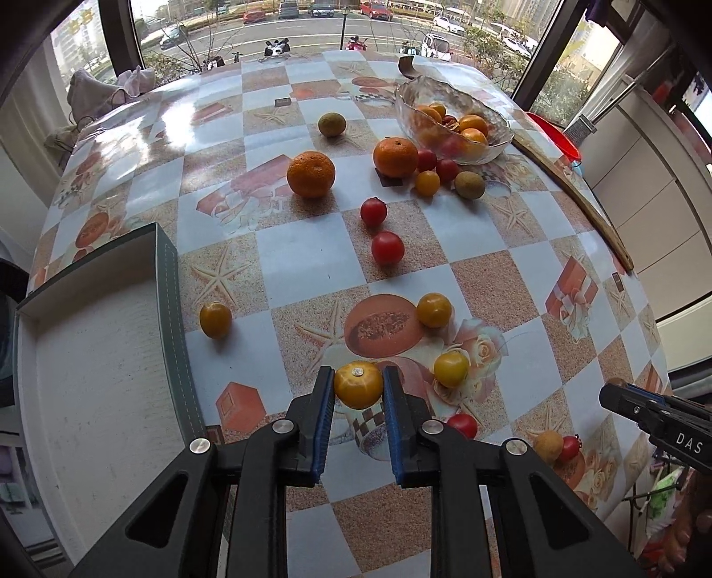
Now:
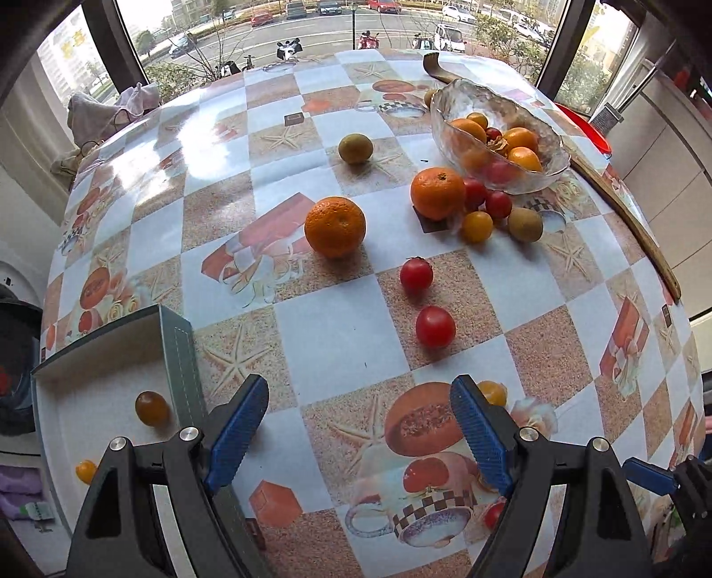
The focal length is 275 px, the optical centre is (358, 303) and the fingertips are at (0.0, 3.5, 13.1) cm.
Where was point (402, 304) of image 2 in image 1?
[361, 234]
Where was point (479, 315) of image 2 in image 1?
[427, 247]
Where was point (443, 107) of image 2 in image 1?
[408, 98]
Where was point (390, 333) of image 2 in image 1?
[350, 254]
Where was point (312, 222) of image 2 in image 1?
[293, 167]
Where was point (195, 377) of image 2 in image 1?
[178, 290]
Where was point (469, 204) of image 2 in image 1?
[421, 167]
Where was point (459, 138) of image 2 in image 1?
[416, 116]
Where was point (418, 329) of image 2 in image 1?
[373, 249]
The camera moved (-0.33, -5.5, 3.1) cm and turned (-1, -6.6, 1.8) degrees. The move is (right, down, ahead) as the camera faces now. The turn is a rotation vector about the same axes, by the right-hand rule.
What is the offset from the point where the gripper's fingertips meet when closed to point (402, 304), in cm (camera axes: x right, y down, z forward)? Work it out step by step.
Match in image 1: (361, 234)
Lens distortion: small
Without the rotation = (361, 234) rotated by (1, 6.6, -1.8) degrees = (391, 228)
Parallax in y = 228 - 304 = -76 px
Pixels from centre = 228 - 303 = -75 px
Depth = (focal length * move down - pixels from centre * move ahead) / parallax = (275 * (-5.5) - (-75) * 3.1) / (-76) = (-1512.5 - (-232.5)) / (-76) = -1280 / (-76) = 16.8 cm
Right of the camera = (x - centre x) * depth / focal length = (402 - 358) * 16.8 / 275 = 2.7 cm
Down from the camera = (y - centre y) * depth / focal length = (304 - 303) * 16.8 / 275 = 0.1 cm
Offset = (right, down, depth) - fingertips = (2.7, 0.1, 16.8) - (0.0, 3.5, 13.1) = (2.7, -3.4, 3.7) cm
Would closing now pinch that exact spot? no
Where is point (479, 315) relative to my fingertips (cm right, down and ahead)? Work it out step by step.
Match in image 1: (427, 247)
Lens distortion: small
Without the rotation = (427, 247) rotated by (1, 6.6, -1.8) degrees = (460, 237)
Parallax in y = 237 - 315 = -78 px
Pixels from centre = 237 - 303 = -66 px
Depth = (focal length * move down - pixels from centre * move ahead) / parallax = (275 * (-5.5) - (-66) * 3.1) / (-78) = (-1512.5 - (-204.6)) / (-78) = -1307.9 / (-78) = 16.8 cm
Right of the camera: about 7.9 cm
Down from the camera: about 0.8 cm
Offset = (right, down, depth) - fingertips = (7.9, 0.8, 16.8) - (0.0, 3.5, 13.1) = (7.9, -2.7, 3.7) cm
Would closing now pinch that exact spot? no
